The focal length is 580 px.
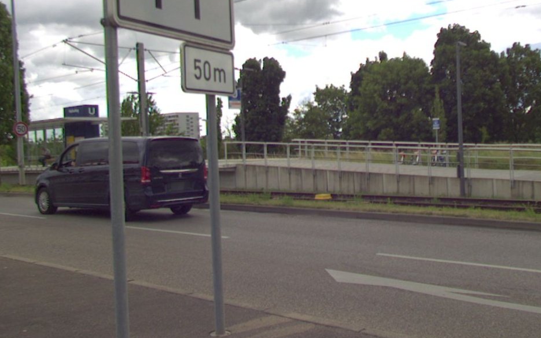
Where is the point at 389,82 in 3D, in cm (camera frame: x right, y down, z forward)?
(898, -636, 4280)

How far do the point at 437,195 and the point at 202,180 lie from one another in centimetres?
900

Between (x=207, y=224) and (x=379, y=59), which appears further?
(x=379, y=59)

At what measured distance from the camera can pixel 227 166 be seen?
12745 millimetres

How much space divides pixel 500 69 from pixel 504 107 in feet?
9.68

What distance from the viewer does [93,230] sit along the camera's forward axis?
1182 cm

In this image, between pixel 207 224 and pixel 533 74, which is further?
pixel 533 74

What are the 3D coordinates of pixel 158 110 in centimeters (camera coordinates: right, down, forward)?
(-1047, -539, 5505)

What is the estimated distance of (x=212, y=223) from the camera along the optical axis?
12.4 metres

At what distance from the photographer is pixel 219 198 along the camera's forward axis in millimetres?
12669

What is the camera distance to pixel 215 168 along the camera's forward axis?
41.3 feet

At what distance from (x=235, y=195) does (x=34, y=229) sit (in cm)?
417

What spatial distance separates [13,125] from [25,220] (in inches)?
557

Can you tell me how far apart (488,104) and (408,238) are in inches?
1400

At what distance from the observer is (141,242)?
10.1m

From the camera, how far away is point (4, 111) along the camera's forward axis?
87.0ft

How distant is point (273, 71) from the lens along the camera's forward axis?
187ft

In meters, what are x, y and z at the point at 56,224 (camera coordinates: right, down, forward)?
(-4.62, 1.17, 13.02)

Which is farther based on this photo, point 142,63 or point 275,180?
point 142,63

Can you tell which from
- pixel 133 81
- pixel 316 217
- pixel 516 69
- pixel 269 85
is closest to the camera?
pixel 316 217

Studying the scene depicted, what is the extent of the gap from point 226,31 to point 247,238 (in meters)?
6.25

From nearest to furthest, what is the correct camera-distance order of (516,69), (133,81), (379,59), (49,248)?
(49,248), (133,81), (516,69), (379,59)

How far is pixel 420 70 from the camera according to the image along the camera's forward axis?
4329 cm
